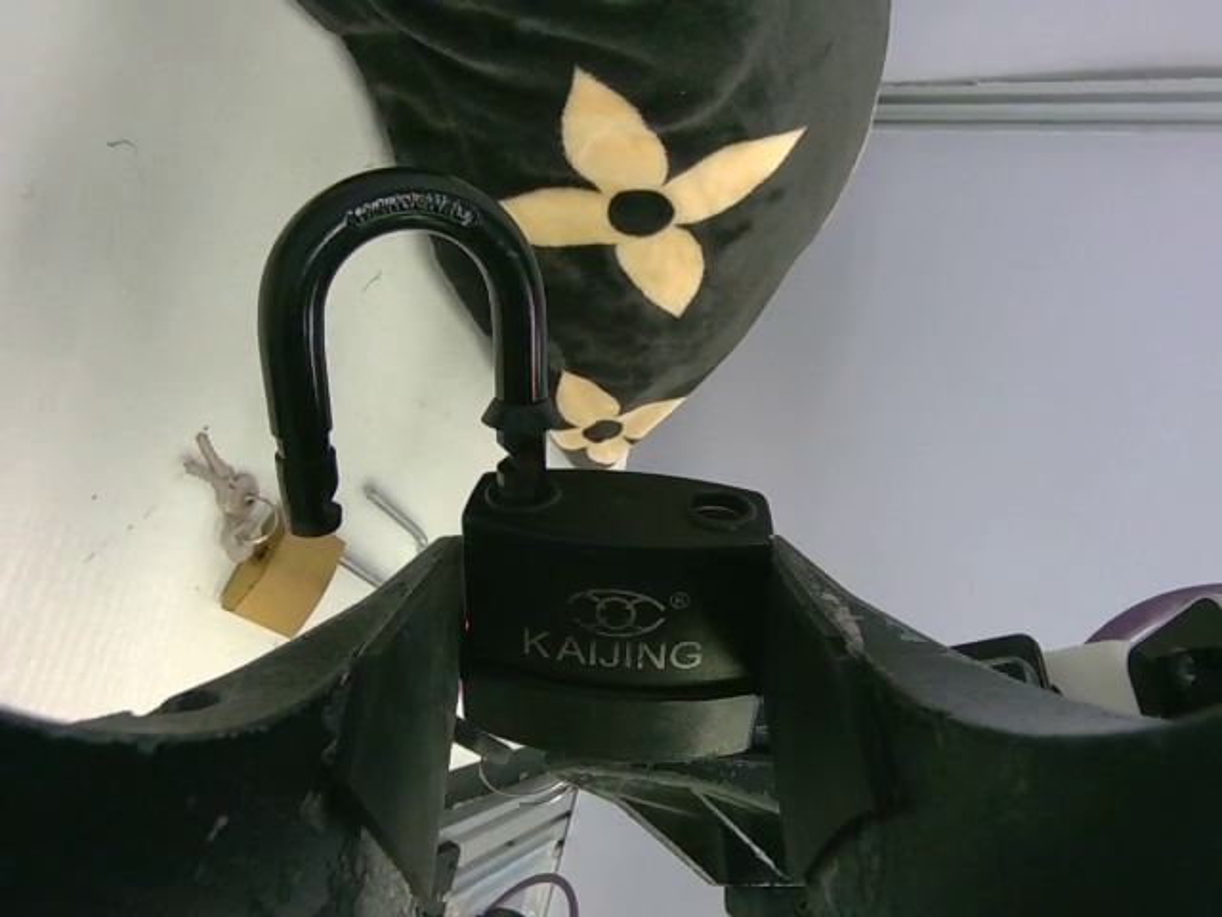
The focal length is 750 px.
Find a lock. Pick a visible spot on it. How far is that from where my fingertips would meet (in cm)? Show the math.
Where the fingertips would meet: at (610, 553), depth ≈ 14.9 cm
Lock: at (617, 593), depth ≈ 12.3 cm
Forward = object depth − fingertip depth = 12.3 − 14.9 = -2.6 cm
Right of the fingertips ≈ 0.2 cm
Down from the fingertips ≈ 0.3 cm
Straight-line distance = √(forward² + right² + down²) = √((-2.6)² + 0.2² + 0.3²) = 2.6 cm
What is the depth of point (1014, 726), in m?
0.057
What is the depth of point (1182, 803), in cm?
3.9
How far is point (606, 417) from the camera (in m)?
0.556
